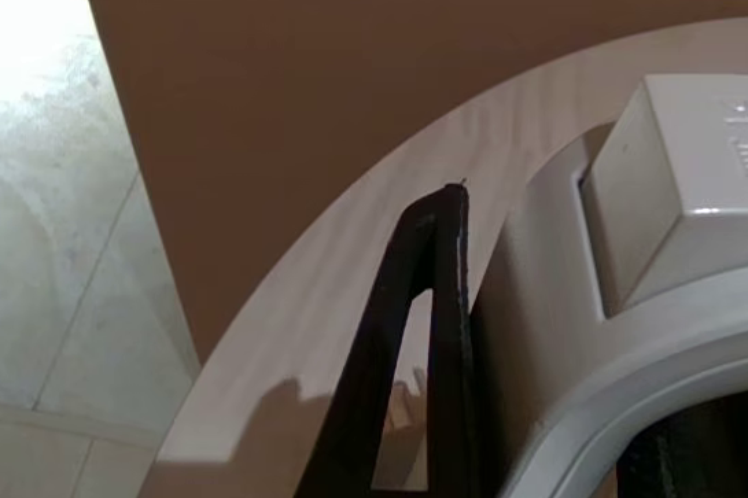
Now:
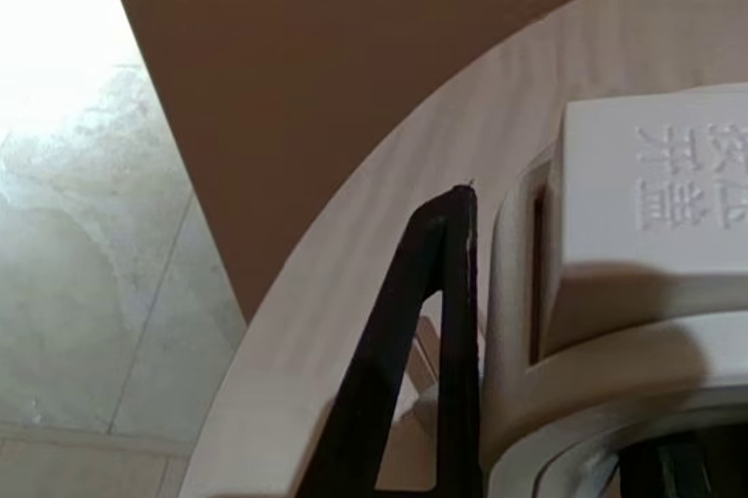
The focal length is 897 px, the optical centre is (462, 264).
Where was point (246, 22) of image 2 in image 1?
[219, 38]
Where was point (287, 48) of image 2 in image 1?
[256, 66]
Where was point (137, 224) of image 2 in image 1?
[79, 200]
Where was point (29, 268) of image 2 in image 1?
out of view
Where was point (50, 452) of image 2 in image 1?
out of view
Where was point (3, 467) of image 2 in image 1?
out of view
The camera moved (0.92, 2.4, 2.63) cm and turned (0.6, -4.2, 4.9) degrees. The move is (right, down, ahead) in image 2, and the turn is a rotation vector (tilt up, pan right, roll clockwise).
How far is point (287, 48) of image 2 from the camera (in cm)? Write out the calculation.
Same point in image 1: (256, 66)
Lens distortion: small
With the camera's turn undone = (256, 66) rotated by (-0.6, 4.2, -4.9) degrees = (309, 94)
Disparity in y = 94 − 48 = 46 px
Pixels from centre = 94 − 264 = -170 px
Depth = (focal length × move down − pixels from centre × move ahead) ÷ disparity = (897 × 2.4 − (-170) × 2.63) ÷ 46 = (2152.8 − (-447.1)) ÷ 46 = 2599.9 ÷ 46 = 56.5 cm
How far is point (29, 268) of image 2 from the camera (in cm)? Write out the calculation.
Same point in image 1: out of view, so can't triangulate
Depth by eye ≈ 127.3 cm
